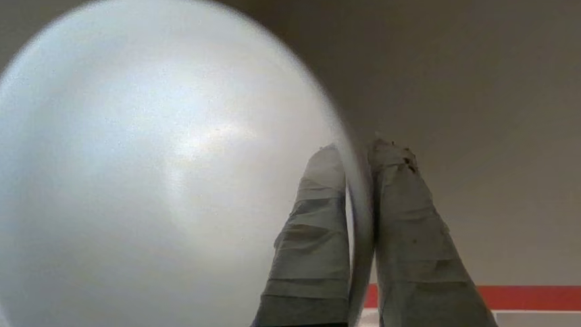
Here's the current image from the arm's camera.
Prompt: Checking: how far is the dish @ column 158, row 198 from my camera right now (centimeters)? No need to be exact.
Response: roughly 17 cm

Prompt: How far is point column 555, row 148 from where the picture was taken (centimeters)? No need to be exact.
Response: roughly 18 cm

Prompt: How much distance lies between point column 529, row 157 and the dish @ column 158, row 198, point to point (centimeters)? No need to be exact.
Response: roughly 15 cm

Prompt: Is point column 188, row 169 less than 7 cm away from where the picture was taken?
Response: nope

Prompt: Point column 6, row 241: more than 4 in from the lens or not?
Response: yep

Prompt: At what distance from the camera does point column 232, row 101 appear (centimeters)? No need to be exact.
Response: roughly 16 cm

